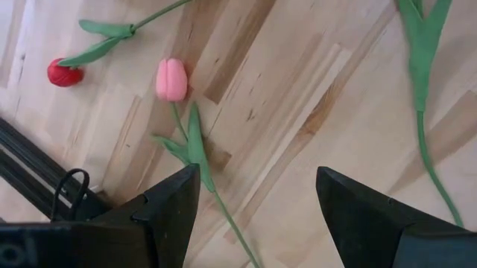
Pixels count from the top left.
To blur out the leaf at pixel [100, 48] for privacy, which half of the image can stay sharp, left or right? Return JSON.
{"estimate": "right"}
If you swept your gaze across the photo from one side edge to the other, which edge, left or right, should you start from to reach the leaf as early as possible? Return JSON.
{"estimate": "left"}
